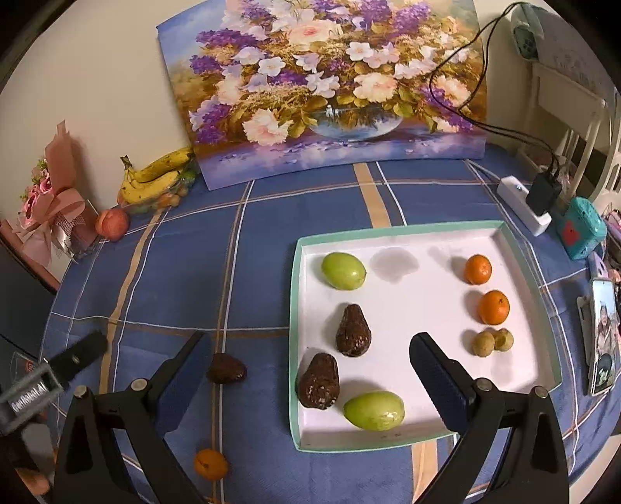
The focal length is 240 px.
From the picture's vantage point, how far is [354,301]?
0.256m

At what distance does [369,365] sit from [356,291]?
3.31 inches

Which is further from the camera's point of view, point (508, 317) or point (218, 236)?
point (218, 236)

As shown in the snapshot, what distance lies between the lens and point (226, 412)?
0.207m

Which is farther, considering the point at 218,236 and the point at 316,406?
the point at 218,236

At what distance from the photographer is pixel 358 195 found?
347 mm

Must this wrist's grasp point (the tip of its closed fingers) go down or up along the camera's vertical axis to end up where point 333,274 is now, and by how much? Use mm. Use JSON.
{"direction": "up", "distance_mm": 28}

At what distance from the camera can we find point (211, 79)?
28.9 cm

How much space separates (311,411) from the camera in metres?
0.198

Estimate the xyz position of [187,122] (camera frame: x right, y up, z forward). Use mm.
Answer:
(-226, 267, 340)

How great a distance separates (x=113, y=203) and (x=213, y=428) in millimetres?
657

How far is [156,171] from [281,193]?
29.1 cm

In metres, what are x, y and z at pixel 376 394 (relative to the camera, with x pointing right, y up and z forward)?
(0.055, -0.106, 0.171)

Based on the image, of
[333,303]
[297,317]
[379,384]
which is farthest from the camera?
[333,303]

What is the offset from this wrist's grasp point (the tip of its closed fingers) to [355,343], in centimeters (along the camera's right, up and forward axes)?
(4.0, -3.2, 7.3)

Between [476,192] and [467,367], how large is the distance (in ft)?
0.962

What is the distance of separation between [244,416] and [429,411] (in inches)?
7.24

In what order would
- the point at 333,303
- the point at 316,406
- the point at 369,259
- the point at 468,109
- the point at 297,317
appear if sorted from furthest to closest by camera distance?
1. the point at 468,109
2. the point at 369,259
3. the point at 333,303
4. the point at 297,317
5. the point at 316,406

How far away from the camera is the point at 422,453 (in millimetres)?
153

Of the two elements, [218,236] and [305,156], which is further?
[305,156]

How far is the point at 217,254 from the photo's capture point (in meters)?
0.332

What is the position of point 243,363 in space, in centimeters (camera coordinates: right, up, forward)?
(-7.2, -10.6, 23.7)

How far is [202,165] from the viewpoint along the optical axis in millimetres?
403

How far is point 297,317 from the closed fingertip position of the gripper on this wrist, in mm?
108

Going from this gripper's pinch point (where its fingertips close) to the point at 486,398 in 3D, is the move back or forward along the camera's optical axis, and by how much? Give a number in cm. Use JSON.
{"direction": "back", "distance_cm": 7.6}

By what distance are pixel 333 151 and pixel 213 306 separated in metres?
0.325

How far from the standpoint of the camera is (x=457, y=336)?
0.210 m
